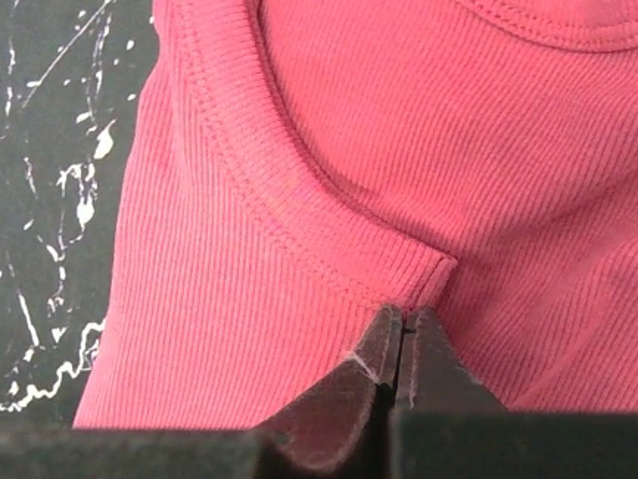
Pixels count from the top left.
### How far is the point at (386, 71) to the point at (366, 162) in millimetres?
23 millimeters

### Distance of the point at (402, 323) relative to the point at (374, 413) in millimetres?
49 millimeters

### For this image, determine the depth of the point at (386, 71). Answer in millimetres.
157 millimeters

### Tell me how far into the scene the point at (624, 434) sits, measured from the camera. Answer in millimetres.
31 millimeters

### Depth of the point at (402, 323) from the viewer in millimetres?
132 millimeters

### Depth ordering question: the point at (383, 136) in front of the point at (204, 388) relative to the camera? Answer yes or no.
yes

